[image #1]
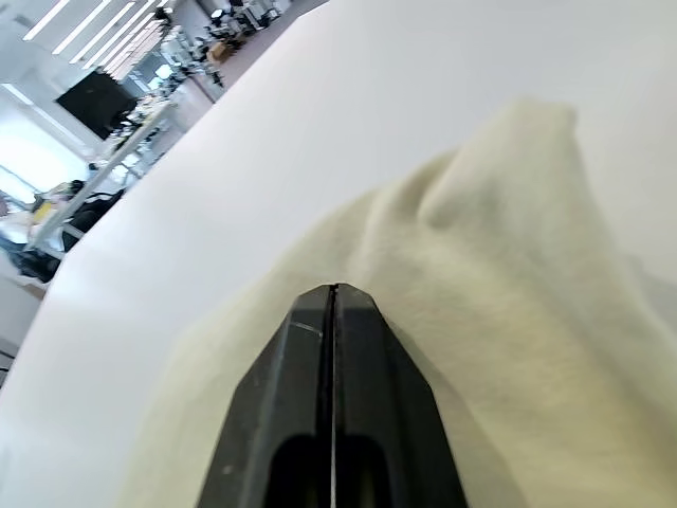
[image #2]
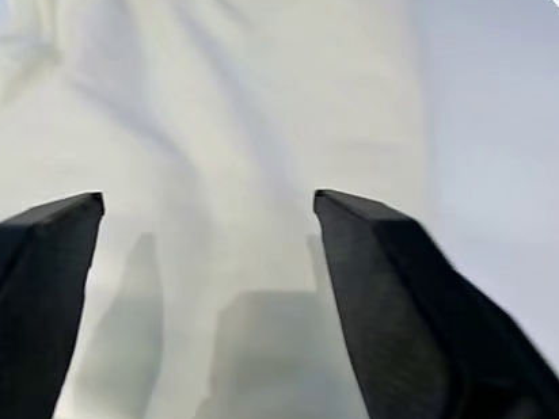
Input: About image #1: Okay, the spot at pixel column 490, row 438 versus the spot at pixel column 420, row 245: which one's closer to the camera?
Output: spot at pixel column 490, row 438
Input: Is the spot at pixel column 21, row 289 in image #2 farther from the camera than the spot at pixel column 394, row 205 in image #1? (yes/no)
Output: no
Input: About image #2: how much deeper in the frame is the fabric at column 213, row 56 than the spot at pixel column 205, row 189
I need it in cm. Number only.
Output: 5.9
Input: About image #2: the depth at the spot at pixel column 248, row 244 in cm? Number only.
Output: 13.8
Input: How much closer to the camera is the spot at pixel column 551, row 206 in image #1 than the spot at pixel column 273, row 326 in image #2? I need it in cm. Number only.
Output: 4.1
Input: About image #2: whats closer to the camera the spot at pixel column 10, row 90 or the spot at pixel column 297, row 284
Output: spot at pixel column 297, row 284
